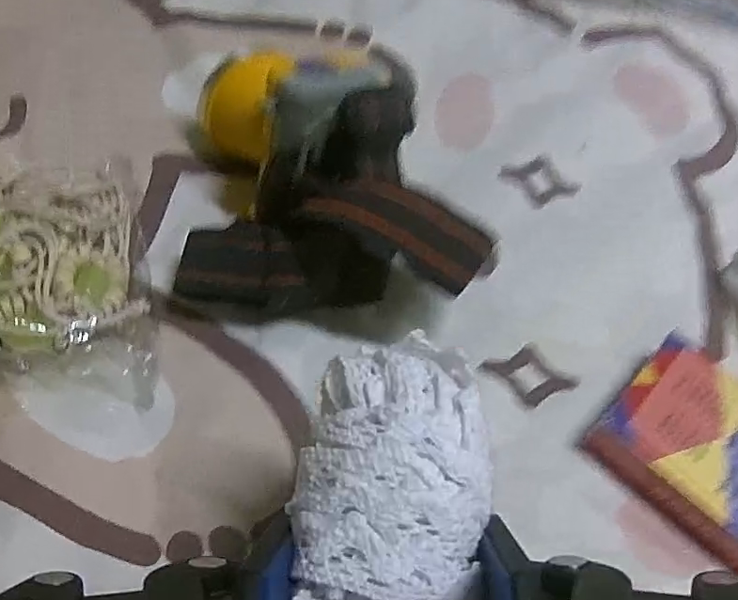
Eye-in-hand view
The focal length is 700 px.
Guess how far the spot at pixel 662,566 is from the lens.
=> 214 millimetres
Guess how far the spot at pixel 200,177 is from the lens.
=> 295 millimetres
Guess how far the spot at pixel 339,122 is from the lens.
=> 247 millimetres
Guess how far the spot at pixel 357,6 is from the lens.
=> 365 millimetres
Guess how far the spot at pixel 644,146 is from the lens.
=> 333 millimetres
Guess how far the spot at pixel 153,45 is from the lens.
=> 332 millimetres
